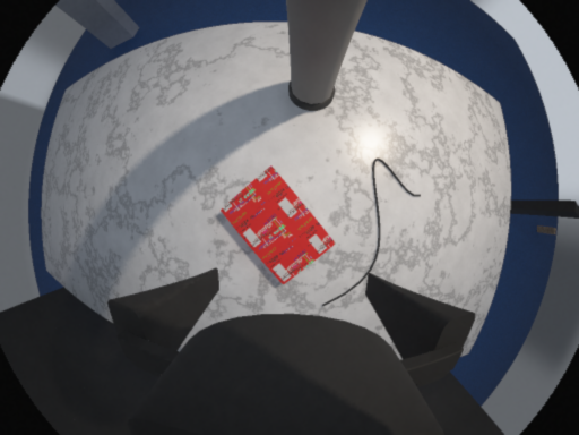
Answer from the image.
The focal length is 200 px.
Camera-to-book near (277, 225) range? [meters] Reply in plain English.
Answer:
I'd estimate 0.325 meters.
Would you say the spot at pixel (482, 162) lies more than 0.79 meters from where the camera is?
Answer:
no
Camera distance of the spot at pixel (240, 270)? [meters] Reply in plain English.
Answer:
Estimated at 0.356 meters.
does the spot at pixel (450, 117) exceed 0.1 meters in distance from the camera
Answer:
yes
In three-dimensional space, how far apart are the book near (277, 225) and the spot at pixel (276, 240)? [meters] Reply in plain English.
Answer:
roughly 0.025 meters
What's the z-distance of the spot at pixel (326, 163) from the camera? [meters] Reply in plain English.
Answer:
Roughly 0.342 meters.
